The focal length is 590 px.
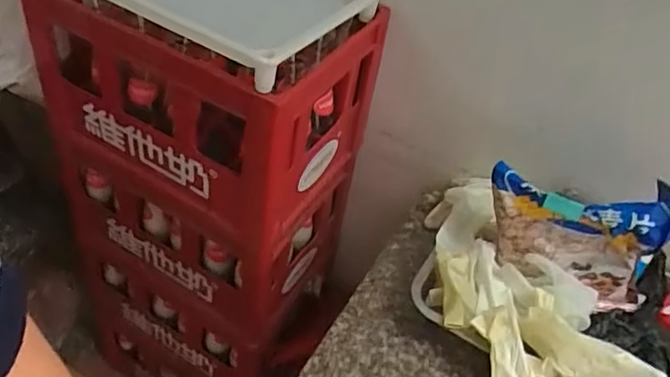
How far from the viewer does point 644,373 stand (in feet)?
2.076

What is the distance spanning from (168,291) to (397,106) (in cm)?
55.1

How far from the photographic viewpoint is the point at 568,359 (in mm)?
642

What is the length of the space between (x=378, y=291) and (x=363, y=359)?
9.9 centimetres

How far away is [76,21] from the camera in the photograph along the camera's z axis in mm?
735

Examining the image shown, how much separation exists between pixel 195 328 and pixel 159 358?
0.229 meters

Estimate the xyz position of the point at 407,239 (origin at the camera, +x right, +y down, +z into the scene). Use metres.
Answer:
(0.105, 0.073, 0.865)

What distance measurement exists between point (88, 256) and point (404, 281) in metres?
0.720

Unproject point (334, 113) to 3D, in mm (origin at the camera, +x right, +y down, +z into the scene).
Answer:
(-1, -106, 830)

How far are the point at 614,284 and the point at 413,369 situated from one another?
26.0 centimetres

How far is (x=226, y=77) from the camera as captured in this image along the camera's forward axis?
0.654m

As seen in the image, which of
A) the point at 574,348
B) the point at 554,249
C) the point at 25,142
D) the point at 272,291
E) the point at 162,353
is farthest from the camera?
the point at 162,353

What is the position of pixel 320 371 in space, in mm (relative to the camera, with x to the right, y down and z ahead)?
(-18, 215, 699)

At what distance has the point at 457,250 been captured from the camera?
0.760m

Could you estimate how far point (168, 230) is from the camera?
0.955 metres

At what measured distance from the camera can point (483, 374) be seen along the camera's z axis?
717 mm

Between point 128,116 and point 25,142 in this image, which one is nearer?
point 128,116

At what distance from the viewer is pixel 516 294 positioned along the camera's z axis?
0.740 m

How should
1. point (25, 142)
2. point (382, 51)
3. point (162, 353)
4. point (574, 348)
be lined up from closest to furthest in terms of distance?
point (574, 348)
point (382, 51)
point (25, 142)
point (162, 353)

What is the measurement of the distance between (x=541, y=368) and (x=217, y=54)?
500mm

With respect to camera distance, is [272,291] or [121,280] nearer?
[272,291]

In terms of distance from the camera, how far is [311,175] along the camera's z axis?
2.761ft
